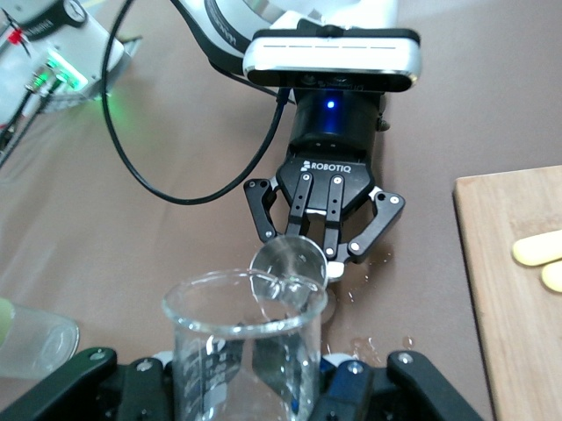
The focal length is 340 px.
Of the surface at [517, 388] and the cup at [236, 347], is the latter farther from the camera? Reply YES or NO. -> NO
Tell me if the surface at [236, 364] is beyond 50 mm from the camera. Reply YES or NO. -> YES
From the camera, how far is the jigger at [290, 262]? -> Approximately 21.0 cm.
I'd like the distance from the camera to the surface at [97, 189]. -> About 54.3 cm from the camera.
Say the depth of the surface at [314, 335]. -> Approximately 11.6 cm.
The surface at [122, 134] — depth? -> Roughly 59.7 cm from the viewpoint.
